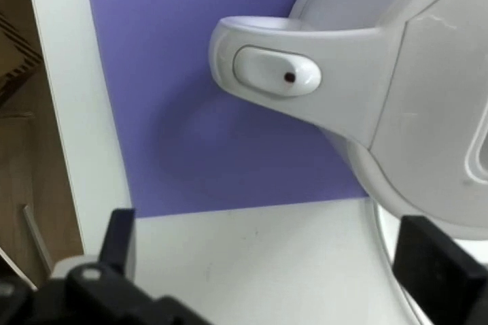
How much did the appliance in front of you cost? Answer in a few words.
Can't tell from the photo.
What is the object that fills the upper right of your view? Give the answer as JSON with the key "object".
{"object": "white plastic appliance with a handle"}
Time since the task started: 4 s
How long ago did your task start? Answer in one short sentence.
The task started 4 s ago.
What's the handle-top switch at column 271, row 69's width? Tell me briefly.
1.8cm
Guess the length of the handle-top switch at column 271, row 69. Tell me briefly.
It's 3.8cm long.
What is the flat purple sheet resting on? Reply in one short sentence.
The purple sheet is resting on a white surface.
